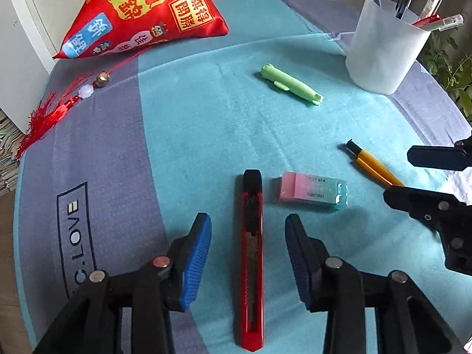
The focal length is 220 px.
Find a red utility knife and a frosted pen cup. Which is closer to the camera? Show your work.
Red utility knife: at (252, 253), depth ≈ 13.3 cm
Frosted pen cup: at (384, 45), depth ≈ 16.2 cm
Compare the depths: 13.3 < 16.2
Closer: red utility knife
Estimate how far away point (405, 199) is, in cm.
11.6
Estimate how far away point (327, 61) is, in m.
0.232
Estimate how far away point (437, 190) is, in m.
0.155
